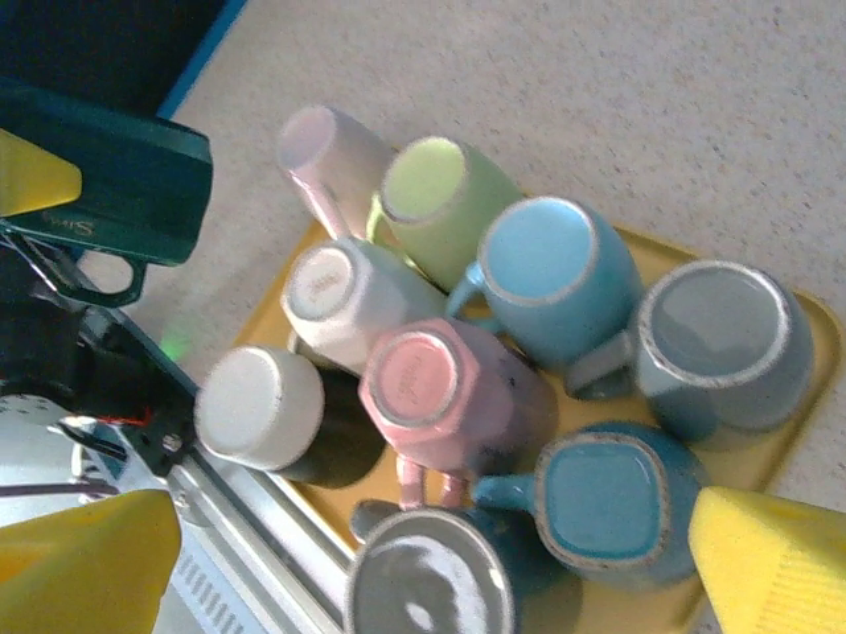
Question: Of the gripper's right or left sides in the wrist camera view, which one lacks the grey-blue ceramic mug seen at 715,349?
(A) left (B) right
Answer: (A)

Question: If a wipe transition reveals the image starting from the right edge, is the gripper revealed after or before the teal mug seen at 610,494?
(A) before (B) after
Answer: (B)

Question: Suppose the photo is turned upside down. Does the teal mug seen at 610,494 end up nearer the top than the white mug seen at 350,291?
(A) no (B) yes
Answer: (B)

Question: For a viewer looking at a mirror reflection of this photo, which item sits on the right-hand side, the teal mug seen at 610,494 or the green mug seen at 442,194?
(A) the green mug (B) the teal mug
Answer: (A)

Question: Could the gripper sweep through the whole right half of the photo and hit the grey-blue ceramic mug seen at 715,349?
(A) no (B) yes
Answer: (B)

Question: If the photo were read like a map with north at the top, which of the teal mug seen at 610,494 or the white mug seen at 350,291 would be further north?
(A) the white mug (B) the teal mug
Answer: (A)

